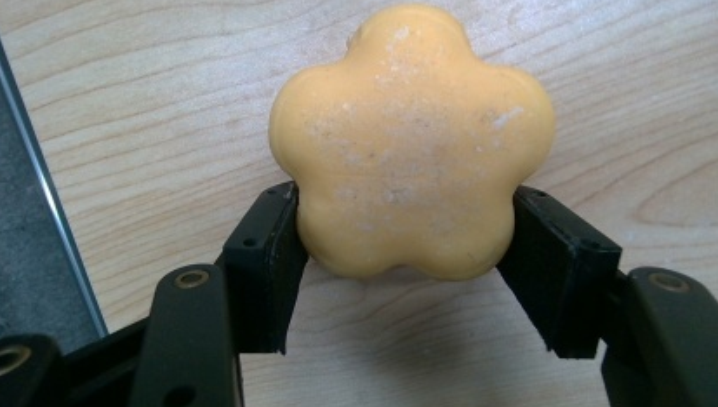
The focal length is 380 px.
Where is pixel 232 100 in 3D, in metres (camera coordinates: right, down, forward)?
(-0.039, -0.031, 0.115)

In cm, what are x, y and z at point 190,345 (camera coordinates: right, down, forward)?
(-2.4, 2.0, 5.3)

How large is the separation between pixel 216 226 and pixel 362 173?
0.214ft

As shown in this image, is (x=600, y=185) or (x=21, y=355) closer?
(x=21, y=355)

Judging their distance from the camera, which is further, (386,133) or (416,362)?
(416,362)

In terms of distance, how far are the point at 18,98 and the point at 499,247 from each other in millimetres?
154

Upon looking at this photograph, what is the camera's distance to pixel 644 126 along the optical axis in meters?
0.103

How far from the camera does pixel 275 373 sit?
0.416 ft

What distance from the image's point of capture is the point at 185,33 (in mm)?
114

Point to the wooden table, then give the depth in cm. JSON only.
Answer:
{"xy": [126, 101], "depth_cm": 11.9}

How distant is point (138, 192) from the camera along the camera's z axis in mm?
123

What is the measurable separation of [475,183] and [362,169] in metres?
0.023

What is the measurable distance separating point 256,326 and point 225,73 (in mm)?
79

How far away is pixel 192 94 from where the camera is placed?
11.6 centimetres

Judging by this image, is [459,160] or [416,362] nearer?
[459,160]

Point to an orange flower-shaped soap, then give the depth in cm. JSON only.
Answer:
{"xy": [411, 145], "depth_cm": 7.5}

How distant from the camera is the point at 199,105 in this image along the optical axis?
0.117m

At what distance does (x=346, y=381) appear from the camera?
0.124 metres

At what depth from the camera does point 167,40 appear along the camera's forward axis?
0.115m
